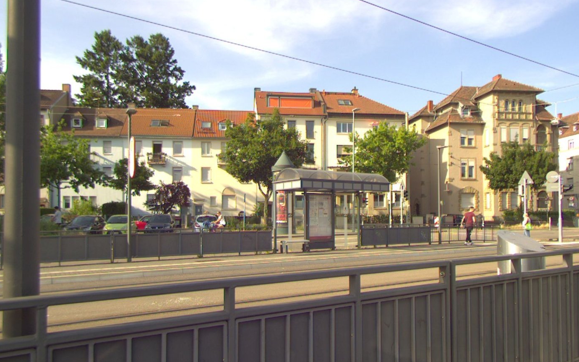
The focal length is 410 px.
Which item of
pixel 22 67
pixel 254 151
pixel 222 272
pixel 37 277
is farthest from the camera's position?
pixel 254 151

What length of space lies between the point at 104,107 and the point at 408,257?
154 feet

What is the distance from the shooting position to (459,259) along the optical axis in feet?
44.7

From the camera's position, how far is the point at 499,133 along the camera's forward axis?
5156cm

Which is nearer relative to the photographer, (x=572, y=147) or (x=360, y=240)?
(x=360, y=240)

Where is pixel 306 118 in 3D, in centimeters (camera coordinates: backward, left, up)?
(-5027, -202, 718)

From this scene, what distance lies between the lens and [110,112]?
4984cm

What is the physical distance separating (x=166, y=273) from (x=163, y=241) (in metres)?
3.23

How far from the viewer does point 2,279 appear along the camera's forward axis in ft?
27.6

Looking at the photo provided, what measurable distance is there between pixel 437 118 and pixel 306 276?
48.8 meters

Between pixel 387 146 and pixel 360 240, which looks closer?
pixel 360 240

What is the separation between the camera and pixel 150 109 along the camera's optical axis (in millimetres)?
51140

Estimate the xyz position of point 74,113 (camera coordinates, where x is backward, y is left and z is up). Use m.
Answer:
(-47.02, 24.78, 7.42)

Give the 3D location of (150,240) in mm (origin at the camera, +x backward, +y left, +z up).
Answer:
(-12952, 4450, -1818)

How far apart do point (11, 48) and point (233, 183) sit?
47282mm

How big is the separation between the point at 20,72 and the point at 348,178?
14.2m

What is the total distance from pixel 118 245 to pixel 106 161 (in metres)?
37.5

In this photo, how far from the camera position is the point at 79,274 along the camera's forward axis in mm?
9257

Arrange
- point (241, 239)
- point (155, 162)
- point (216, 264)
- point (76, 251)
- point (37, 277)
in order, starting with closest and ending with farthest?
point (37, 277), point (216, 264), point (76, 251), point (241, 239), point (155, 162)

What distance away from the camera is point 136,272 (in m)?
9.91

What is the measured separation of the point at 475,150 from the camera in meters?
53.1

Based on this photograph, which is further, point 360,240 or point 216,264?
point 360,240

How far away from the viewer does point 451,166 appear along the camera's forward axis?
52.4 m
